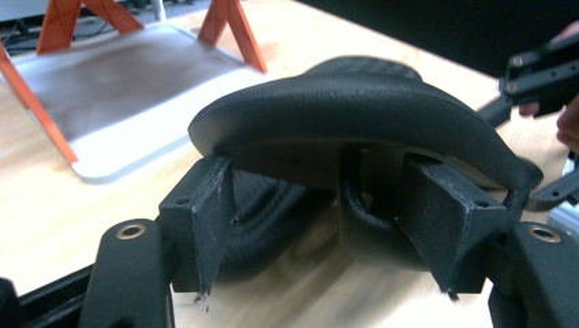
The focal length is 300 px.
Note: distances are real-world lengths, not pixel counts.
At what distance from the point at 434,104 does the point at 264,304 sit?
0.563 ft

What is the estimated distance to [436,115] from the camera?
0.260ft

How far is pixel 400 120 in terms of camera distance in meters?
0.078

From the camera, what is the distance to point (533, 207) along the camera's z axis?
0.172 m

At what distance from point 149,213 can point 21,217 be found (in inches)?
3.77

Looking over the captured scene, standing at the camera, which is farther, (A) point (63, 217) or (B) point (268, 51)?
(B) point (268, 51)

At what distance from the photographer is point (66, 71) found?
36.0cm

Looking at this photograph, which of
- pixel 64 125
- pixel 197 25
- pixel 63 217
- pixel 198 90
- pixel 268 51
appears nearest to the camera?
pixel 63 217

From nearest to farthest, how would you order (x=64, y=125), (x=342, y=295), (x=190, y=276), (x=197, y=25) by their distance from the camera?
(x=190, y=276)
(x=342, y=295)
(x=64, y=125)
(x=197, y=25)

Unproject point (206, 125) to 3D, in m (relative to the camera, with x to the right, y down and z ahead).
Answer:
(-0.027, -0.013, 0.095)

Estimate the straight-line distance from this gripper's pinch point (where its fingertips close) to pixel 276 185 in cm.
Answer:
10.8

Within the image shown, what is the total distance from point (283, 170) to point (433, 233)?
0.268 feet

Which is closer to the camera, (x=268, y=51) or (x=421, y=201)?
(x=421, y=201)

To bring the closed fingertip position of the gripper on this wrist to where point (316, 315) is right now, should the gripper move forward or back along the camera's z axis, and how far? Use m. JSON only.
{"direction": "forward", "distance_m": 0.082}

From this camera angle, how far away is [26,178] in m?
0.257

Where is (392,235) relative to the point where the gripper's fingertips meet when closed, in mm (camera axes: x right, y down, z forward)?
(26, 17, -11)

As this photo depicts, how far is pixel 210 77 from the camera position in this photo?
37.4 cm

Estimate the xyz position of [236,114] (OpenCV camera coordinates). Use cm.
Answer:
(-1.5, -1.5, 8.6)

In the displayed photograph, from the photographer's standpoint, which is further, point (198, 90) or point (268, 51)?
point (268, 51)

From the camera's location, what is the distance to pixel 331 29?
21.36 inches

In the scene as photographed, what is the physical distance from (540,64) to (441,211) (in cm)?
20.0

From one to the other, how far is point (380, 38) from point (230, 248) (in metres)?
0.484

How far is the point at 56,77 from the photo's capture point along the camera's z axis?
351 mm

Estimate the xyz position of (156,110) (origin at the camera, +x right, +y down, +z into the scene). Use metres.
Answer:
(-0.145, -0.059, 0.322)

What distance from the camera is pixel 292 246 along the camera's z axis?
0.751 ft

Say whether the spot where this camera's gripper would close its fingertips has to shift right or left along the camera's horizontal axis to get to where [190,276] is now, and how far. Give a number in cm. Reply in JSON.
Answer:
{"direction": "left", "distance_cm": 3.4}
